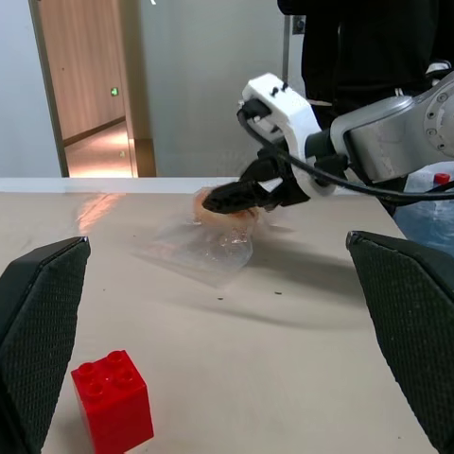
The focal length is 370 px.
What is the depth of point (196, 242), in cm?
40.3
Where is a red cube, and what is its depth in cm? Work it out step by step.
Pixel: (110, 397)
Opposite edges: (83, 413), (147, 393)
Apparent size = √((147 − 83)² + (413 − 393)²) = 67 px
Real size ≈ 3.1 cm
Distance from the camera = focal length × real size / apparent size = 370 × 3.1 / 67 = 17.1 cm
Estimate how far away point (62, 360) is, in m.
0.081
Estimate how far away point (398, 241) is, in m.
0.086
